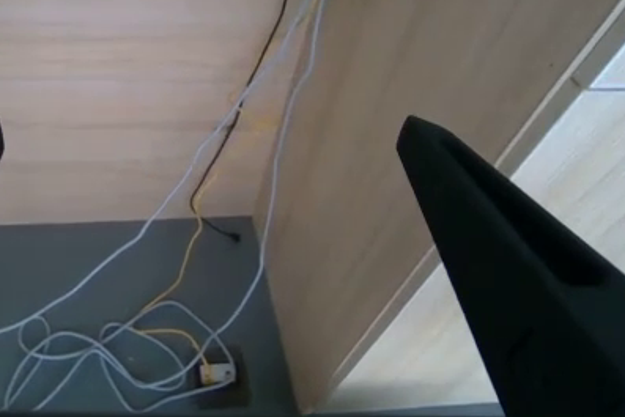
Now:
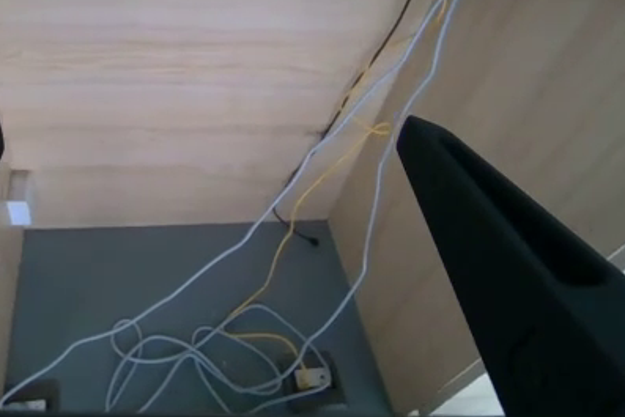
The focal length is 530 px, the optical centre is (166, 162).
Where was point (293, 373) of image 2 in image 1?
[197, 369]
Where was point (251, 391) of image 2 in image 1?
[152, 386]
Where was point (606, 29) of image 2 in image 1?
[428, 14]
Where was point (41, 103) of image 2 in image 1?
out of view
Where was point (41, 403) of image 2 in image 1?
out of view
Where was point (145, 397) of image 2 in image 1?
[45, 393]
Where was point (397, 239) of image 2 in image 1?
[297, 234]
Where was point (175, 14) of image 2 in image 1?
[53, 10]
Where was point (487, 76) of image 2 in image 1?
[352, 66]
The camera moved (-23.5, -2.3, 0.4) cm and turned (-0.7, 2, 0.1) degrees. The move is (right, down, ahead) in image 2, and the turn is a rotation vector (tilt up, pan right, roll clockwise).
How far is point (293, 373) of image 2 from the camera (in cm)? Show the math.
Same point in image 1: (197, 369)
Lens distortion: small
Corrected for the turn = (197, 369) rotated by (0.7, -2, -0.1) degrees = (179, 361)
Disparity in x = 179 − 293 = -114 px
Pixels from centre = 179 − 166 = 13 px
Depth = (focal length × move right − pixels from centre × move ahead) / disparity = (530 × (-23.5) − 13 × 0.4) / (-114) = (-12455 − 5.2) / (-114) = -12460.2 / (-114) = 109.3 cm
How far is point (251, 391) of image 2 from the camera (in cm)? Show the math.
Same point in image 1: (152, 386)
Lens distortion: small
Corrected for the turn = (152, 386) rotated by (0.7, -2, -0.1) degrees = (134, 379)
Disparity in x = 134 − 251 = -117 px
Pixels from centre = 134 − 166 = -32 px
Depth = (focal length × move right − pixels from centre × move ahead) / disparity = (530 × (-23.5) − (-32) × 0.4) / (-117) = (-12455 − (-12.8)) / (-117) = -12442.2 / (-117) = 106.3 cm
